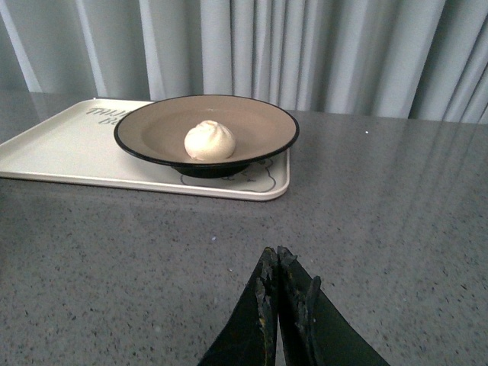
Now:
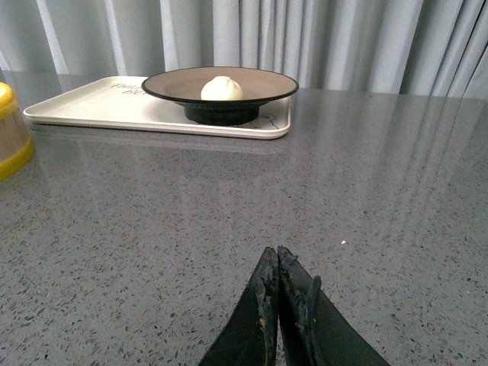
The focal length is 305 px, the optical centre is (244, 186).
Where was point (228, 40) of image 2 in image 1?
[218, 58]
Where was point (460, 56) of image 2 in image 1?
[478, 80]
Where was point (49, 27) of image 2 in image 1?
[16, 40]
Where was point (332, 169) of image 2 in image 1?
[341, 254]
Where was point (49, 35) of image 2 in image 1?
[16, 49]
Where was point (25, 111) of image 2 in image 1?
out of view
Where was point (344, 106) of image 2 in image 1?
[349, 139]
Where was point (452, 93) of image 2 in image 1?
[467, 118]
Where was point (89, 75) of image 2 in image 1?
[65, 91]
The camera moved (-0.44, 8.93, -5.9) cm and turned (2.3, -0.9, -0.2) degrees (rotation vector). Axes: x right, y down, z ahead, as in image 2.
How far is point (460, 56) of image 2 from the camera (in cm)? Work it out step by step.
Match in image 1: (478, 80)
Lens distortion: small
Corrected for the turn = (478, 80) rotated by (-2.3, 0.9, 0.2) degrees = (483, 93)
Parallax in y = 93 − 56 = 37 px
Pixels from centre = 93 − 186 = -93 px
Depth = (focal length × move down − pixels from centre × move ahead) / parallax = (305 × 8.93 − (-93) × (-5.9)) / 37 = (2723.65 − 548.7) / 37 = 2174.95 / 37 = 58.8 cm
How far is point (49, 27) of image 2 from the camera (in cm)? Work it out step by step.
Match in image 1: (16, 40)
Lens distortion: small
Corrected for the turn = (16, 40) rotated by (-2.3, 0.9, 0.2) degrees = (28, 56)
Parallax in y = 56 − 27 = 29 px
Pixels from centre = 56 − 186 = -130 px
Depth = (focal length × move down − pixels from centre × move ahead) / parallax = (305 × 8.93 − (-130) × (-5.9)) / 29 = (2723.65 − 767) / 29 = 1956.65 / 29 = 67.5 cm
